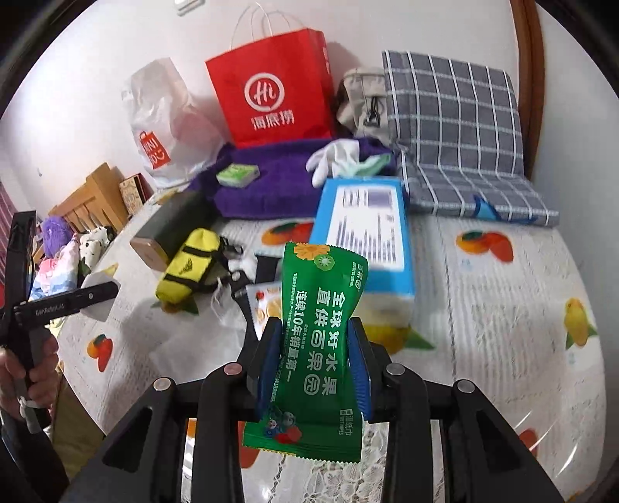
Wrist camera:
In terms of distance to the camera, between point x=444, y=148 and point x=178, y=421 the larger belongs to point x=444, y=148.
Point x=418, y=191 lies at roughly 0.277 meters from the camera.
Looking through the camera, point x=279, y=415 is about 0.088 meters away.
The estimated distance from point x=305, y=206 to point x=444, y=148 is 0.258 meters.
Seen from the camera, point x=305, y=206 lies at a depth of 0.309 meters.
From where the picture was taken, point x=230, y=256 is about 0.290 meters away.
